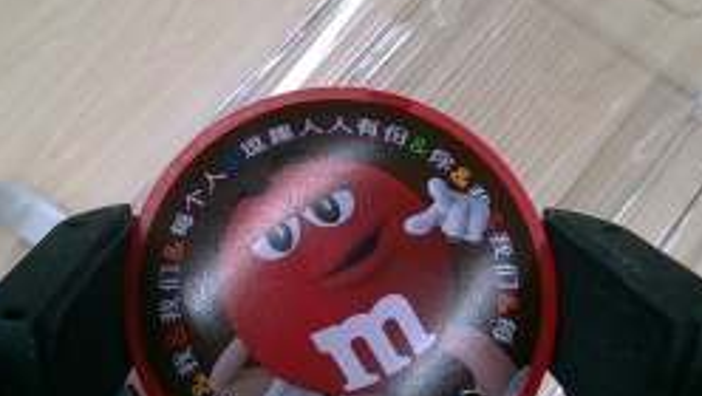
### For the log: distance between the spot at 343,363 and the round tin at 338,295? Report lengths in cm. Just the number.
0.9

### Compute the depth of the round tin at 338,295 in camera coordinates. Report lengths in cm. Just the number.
7.9

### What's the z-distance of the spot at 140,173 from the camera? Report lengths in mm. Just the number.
311

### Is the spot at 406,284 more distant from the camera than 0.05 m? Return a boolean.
true

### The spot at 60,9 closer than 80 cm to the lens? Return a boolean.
true

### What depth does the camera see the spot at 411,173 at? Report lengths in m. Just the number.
0.084

